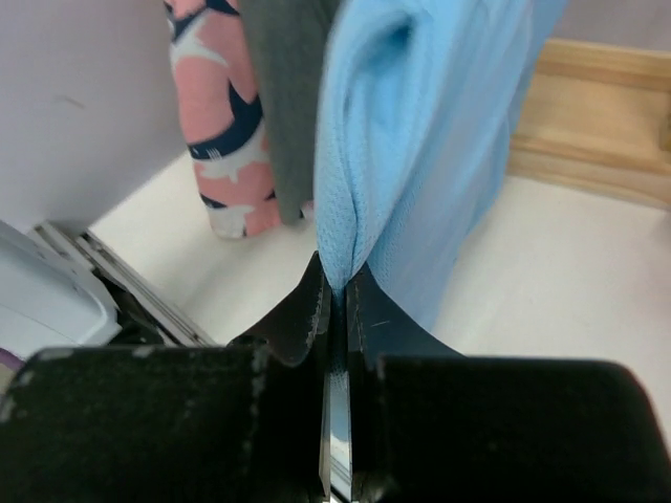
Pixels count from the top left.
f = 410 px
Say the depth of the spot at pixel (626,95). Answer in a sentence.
Looking through the camera, the spot at pixel (626,95) is about 0.559 metres away.
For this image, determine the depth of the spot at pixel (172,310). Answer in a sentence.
The picture puts the spot at pixel (172,310) at a depth of 0.446 metres.
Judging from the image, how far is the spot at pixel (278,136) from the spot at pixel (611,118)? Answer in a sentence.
The distance separating the spot at pixel (278,136) and the spot at pixel (611,118) is roughly 0.451 metres.
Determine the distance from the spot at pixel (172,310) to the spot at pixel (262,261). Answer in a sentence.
The real-world distance between the spot at pixel (172,310) and the spot at pixel (262,261) is approximately 0.114 metres.
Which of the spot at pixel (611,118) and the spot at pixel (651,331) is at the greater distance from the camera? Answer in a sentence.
Of the spot at pixel (611,118) and the spot at pixel (651,331), the one farther from the camera is the spot at pixel (611,118).
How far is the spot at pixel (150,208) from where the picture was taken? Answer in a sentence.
Looking through the camera, the spot at pixel (150,208) is about 0.553 metres away.
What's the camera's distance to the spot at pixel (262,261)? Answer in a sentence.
In camera coordinates, the spot at pixel (262,261) has a depth of 0.478 metres.
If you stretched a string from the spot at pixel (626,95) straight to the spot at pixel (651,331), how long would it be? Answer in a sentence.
Measured in 3D, the distance from the spot at pixel (626,95) to the spot at pixel (651,331) is 0.349 metres.
